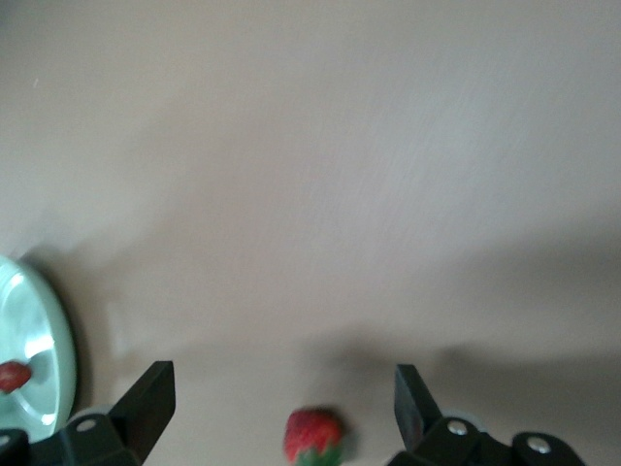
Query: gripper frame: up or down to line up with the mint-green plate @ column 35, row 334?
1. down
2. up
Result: 1.
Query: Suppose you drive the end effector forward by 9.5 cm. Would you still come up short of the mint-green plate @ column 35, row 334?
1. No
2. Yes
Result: 2.
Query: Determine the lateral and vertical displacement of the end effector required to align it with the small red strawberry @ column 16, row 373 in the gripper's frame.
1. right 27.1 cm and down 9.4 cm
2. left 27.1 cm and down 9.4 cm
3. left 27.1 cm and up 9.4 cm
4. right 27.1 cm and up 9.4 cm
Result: 2.
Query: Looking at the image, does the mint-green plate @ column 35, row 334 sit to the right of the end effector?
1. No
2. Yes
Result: 1.
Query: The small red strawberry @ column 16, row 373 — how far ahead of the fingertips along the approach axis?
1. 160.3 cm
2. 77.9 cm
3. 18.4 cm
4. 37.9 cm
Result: 3.
